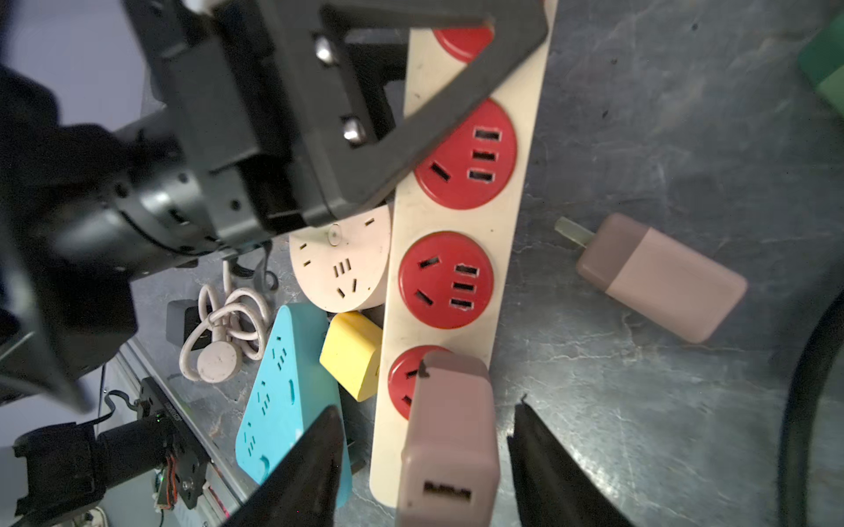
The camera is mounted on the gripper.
> The red socket at pixel 446,282: how wide?
about 1.4in
> How far does the camera sit from the red socket at pixel 446,282?
about 4.3in
